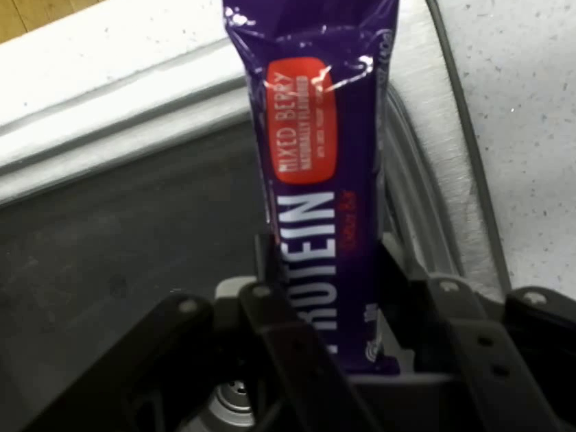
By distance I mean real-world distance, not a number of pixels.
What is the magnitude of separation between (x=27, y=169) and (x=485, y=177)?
261mm

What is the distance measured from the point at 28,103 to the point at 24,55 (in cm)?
2.6

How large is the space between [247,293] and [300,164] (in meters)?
0.039

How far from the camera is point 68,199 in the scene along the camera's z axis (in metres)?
0.411

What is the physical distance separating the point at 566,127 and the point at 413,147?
0.079 meters

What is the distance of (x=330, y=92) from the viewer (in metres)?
0.132

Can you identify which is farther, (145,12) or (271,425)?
(145,12)

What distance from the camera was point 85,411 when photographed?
0.084 m

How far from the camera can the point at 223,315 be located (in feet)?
0.410

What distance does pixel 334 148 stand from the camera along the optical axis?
13.9 centimetres

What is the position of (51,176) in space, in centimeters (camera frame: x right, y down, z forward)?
(-13.9, -2.3, 28.2)

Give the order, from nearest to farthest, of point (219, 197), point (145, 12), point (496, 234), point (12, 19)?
point (145, 12)
point (496, 234)
point (219, 197)
point (12, 19)

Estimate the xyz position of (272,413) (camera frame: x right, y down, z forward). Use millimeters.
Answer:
(-3, 33, 85)

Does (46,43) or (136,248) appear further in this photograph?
(136,248)

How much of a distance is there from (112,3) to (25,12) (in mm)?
985

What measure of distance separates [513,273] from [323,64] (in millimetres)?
228

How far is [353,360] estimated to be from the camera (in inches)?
6.52

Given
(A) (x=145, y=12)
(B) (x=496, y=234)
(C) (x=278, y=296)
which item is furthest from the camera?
(B) (x=496, y=234)

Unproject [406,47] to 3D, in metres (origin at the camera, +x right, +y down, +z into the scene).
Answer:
(0.059, -0.086, 0.262)

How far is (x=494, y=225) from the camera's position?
29.7 centimetres

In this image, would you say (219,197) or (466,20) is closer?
(466,20)

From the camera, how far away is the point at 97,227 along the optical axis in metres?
0.422

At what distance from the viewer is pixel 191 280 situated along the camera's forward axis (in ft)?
1.457
